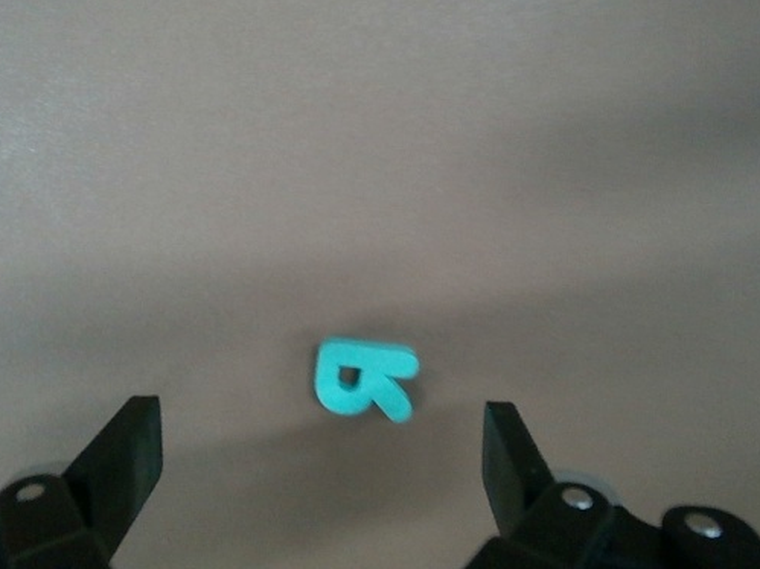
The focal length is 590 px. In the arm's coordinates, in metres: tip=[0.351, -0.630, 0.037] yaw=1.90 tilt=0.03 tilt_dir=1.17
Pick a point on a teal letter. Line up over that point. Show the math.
Teal letter: pixel (363, 378)
Going straight down, the gripper lands at: (326, 380)
Offset right in the picture ≈ 0.013 m
Offset up in the picture ≈ 0.000 m
Picture right, in the arm's axes = (cos(yaw), sin(yaw)) = (cos(1.90), sin(1.90)) = (-0.323, 0.946)
Picture up, in the arm's axes = (-sin(yaw), cos(yaw)) = (-0.946, -0.323)
Move = offset right × picture right + offset up × picture up = 0.013 × (-0.323, 0.946) + 0.000 × (-0.946, -0.323) = (-0.004, 0.012) m
Goal = tip + move = (0.351, -0.630) + (-0.004, 0.012) = (0.347, -0.618) m
Length of the move = √((-0.004)² + 0.012²) = 0.013 m
Lined up before moving (within 0.02 m)? 0.013 < 0.02, so yes
